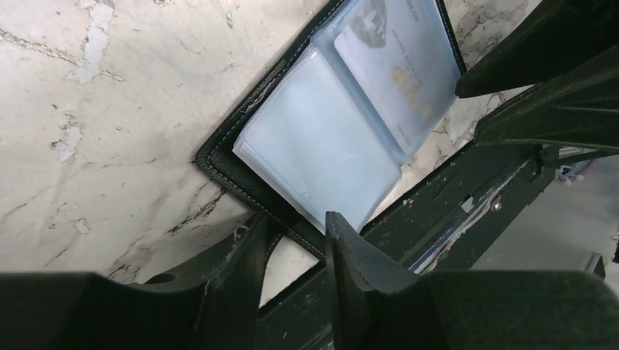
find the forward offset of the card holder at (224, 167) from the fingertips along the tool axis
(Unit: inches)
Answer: Roughly 0.3 inches
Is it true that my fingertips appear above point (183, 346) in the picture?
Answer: Yes
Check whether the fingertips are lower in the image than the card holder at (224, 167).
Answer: Yes
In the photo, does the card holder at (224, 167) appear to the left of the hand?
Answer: Yes
